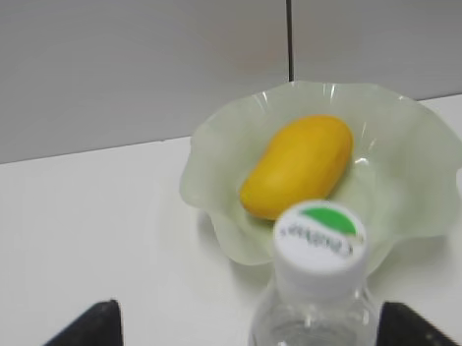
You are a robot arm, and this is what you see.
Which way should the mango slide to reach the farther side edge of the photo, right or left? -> left
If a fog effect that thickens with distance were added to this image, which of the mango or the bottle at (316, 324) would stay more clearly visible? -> the bottle
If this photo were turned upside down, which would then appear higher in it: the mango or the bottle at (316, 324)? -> the bottle
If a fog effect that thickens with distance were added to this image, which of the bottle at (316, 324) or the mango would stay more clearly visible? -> the bottle
